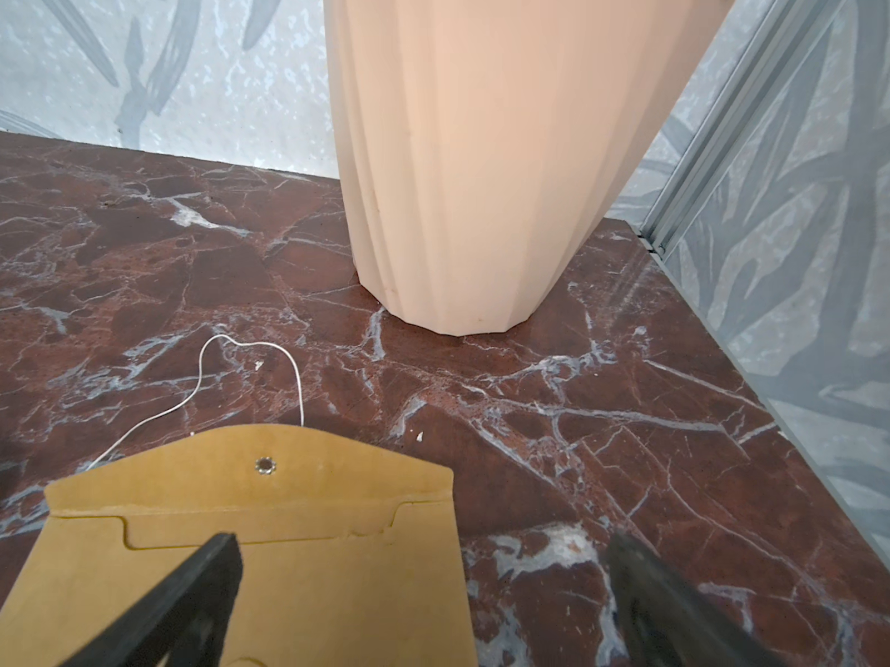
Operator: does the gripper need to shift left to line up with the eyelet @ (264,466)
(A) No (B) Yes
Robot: (B)
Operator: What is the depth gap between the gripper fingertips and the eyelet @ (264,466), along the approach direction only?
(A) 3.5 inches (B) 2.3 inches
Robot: (B)
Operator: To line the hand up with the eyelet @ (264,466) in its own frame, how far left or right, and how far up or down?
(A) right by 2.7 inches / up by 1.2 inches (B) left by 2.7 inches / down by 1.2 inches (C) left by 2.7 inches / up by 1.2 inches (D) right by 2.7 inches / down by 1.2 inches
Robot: (B)
